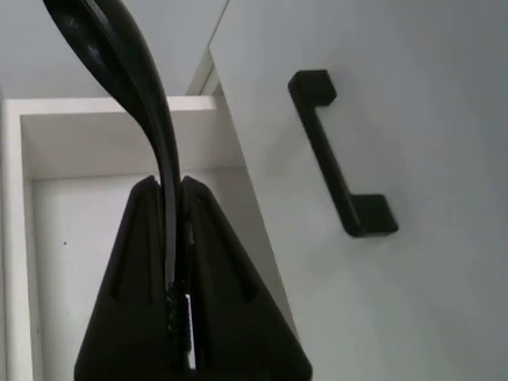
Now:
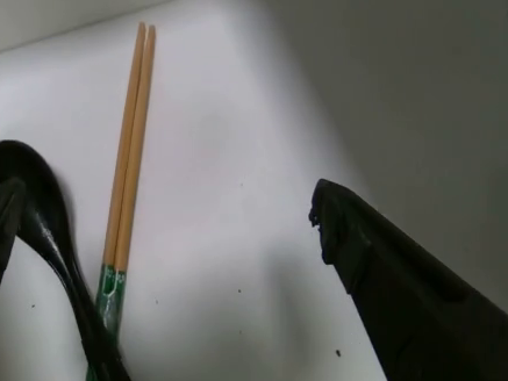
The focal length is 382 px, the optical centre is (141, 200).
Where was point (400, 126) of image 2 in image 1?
[267, 261]
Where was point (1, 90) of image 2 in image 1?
[74, 196]
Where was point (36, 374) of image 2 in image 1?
[63, 344]
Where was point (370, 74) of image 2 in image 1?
[258, 232]
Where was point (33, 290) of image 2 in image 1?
[69, 302]
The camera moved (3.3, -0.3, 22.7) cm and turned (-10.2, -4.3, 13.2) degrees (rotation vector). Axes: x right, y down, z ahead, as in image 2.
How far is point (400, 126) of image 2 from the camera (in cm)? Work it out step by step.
In image 1: (267, 261)
Lens distortion: small
Corrected for the turn = (267, 261) rotated by (10.2, 4.3, -13.2) degrees = (302, 159)
Disparity in x = 302 - 400 = -98 px
Pixels from centre = 302 - 141 = 161 px
Depth = (focal length * move right - pixels from centre * move ahead) / disparity = (382 * 3.3 - 161 * 22.7) / (-98) = (1260.6 - 3654.7) / (-98) = -2394.1 / (-98) = 24.4 cm
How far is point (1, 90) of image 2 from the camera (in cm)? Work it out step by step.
In image 1: (74, 196)
Lens distortion: small
Corrected for the turn = (74, 196) rotated by (10.2, 4.3, -13.2) degrees = (95, 140)
Disparity in x = 95 - 1 = 94 px
Pixels from centre = 95 - 141 = -46 px
Depth = (focal length * move right - pixels from centre * move ahead) / disparity = (382 * 3.3 - (-46) * 22.7) / 94 = (1260.6 - (-1044.2)) / 94 = 2304.8 / 94 = 24.5 cm
